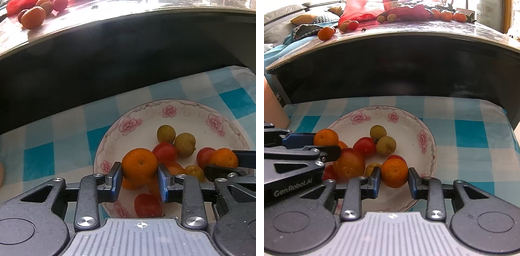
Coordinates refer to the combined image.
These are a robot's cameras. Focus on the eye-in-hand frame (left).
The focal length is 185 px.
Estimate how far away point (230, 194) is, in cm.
7.8
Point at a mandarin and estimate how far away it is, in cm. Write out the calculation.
Position in the image: (140, 165)
Edge pixels: (126, 179), (152, 153)
Apparent size = sqrt((152 - 126)^2 + (179 - 153)^2) = 37 px
Physical size: about 3.0 cm
Distance = focal length * physical size / apparent size = 185 * 3.0 / 37 = 15.0 cm
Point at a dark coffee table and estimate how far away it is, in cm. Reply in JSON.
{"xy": [118, 39], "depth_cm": 21.9}
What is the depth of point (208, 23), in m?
0.23
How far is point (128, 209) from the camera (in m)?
0.18
